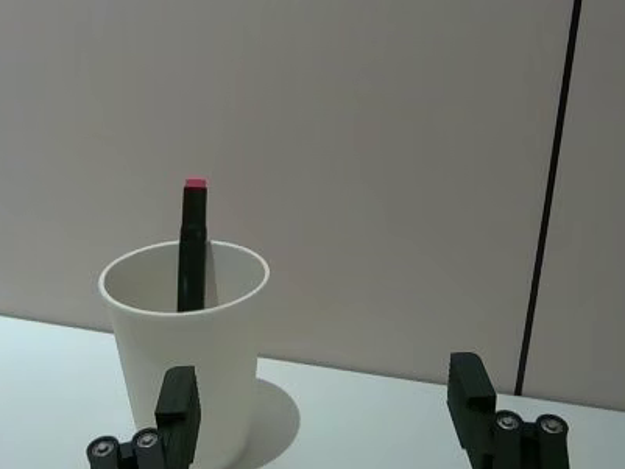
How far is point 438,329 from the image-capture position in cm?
40.7

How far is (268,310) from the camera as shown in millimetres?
433

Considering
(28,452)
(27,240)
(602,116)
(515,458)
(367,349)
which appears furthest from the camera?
(27,240)

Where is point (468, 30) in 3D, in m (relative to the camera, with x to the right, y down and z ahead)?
(0.086, -0.113, 0.334)

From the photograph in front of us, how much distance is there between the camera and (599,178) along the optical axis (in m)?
0.35

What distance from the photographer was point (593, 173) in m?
0.35

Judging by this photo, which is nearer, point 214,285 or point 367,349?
point 214,285

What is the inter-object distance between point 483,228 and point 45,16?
312 millimetres

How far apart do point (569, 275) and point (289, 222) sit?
0.18 m

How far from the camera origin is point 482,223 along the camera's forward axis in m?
0.37

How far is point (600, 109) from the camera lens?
1.091 ft

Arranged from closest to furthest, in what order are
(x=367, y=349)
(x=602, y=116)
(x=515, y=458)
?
(x=515, y=458) → (x=602, y=116) → (x=367, y=349)

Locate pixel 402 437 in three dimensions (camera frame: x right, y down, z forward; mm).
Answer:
(54, 121, 374)

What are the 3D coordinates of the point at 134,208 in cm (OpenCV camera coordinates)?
(-12.5, -1.9, 43.0)

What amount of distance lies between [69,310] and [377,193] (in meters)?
0.26

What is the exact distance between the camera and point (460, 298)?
0.40m

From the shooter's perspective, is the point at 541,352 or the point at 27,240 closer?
the point at 541,352

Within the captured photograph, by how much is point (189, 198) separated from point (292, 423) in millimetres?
152

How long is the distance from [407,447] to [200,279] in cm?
15.6

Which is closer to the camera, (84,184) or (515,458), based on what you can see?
(515,458)

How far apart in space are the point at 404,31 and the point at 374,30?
0.056 ft

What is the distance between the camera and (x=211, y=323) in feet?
0.97

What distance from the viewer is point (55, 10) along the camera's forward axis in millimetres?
388
